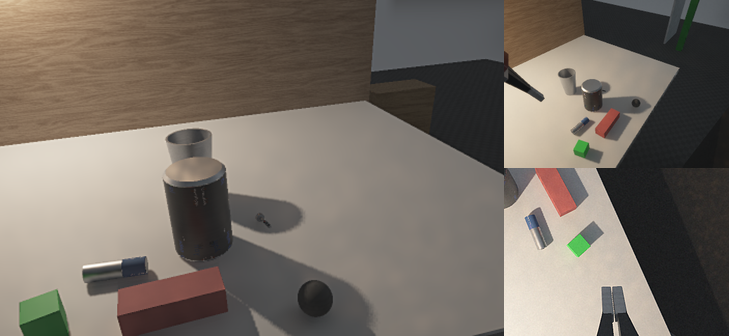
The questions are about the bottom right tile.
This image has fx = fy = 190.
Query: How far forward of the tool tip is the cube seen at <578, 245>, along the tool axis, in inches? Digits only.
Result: 8.6
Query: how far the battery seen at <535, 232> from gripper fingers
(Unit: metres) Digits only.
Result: 0.267
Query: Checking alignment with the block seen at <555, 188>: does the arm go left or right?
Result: left
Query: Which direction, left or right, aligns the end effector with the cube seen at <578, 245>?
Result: left
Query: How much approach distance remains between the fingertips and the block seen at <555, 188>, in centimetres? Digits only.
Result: 26.9
